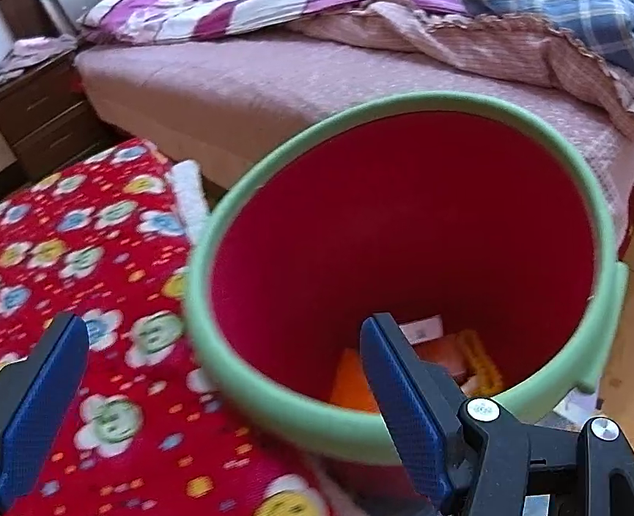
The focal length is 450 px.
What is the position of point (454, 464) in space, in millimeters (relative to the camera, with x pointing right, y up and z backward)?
(26, -38, -74)

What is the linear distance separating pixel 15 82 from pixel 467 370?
1.807 m

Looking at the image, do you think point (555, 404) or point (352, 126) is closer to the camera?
point (555, 404)

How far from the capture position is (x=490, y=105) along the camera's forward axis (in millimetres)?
277

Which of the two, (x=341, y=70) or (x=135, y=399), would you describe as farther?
(x=341, y=70)

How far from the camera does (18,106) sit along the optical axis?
56.22 inches

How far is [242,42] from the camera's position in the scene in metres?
0.995

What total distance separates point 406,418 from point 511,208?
0.249 metres

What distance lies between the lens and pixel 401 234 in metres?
0.364

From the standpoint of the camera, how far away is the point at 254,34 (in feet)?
3.327

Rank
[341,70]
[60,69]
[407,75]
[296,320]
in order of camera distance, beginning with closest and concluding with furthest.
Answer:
[296,320]
[407,75]
[341,70]
[60,69]

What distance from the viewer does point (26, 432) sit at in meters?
0.069

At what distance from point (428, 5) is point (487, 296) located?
0.500 m

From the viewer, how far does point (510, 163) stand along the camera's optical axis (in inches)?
11.18

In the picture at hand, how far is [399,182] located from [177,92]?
0.822m

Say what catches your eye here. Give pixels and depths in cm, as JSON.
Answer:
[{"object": "bin", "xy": [275, 402], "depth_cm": 17.6}]

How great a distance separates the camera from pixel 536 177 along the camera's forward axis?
0.268 meters

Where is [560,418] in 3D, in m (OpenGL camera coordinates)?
(0.236, -0.156, -0.368)
